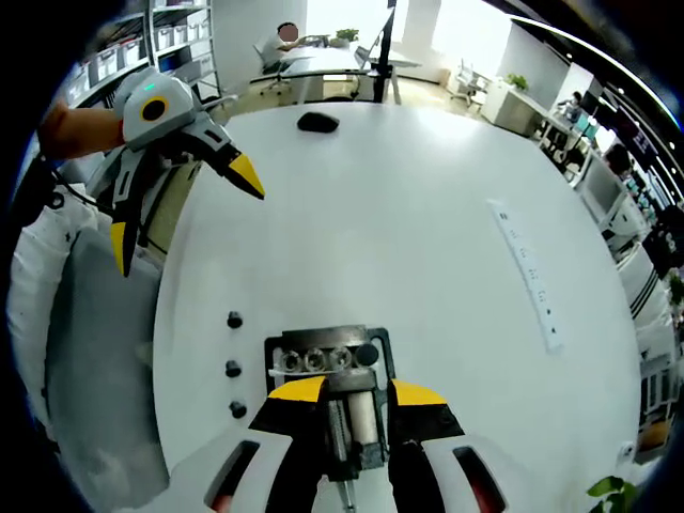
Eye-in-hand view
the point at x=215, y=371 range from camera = 20.7 cm.
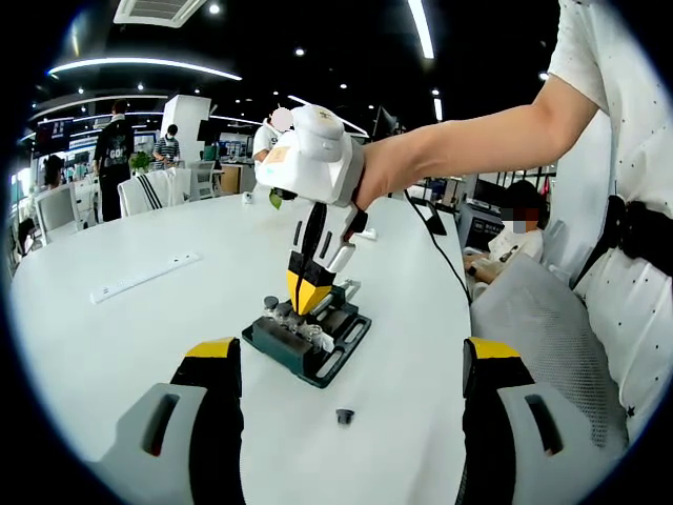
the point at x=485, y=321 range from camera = 32.8 cm.
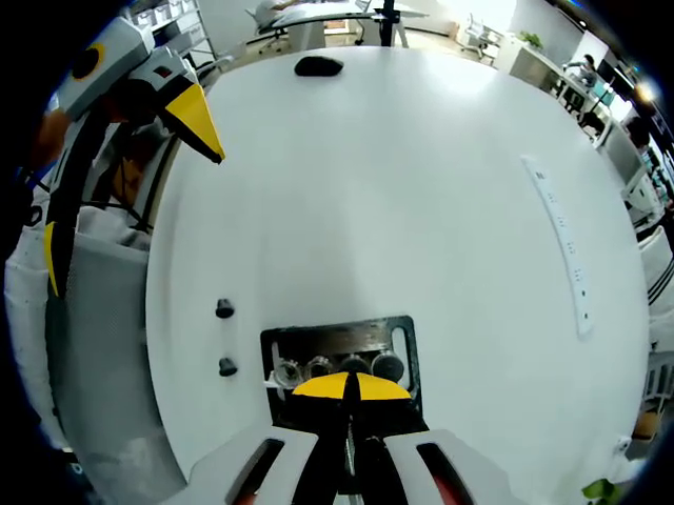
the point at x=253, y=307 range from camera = 19.6 cm.
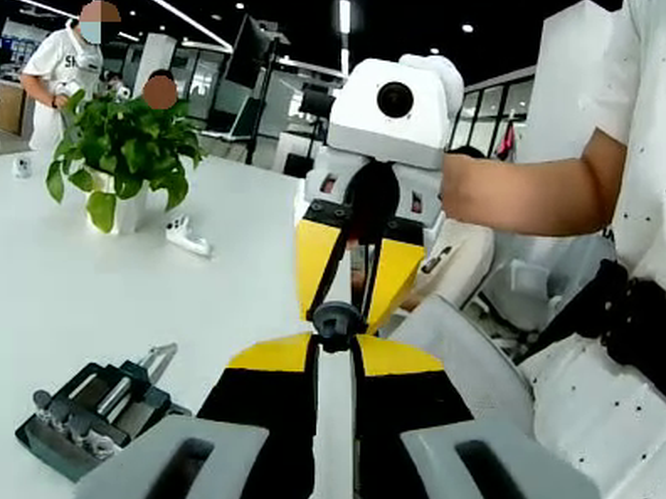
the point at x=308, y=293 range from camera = 15.8 cm.
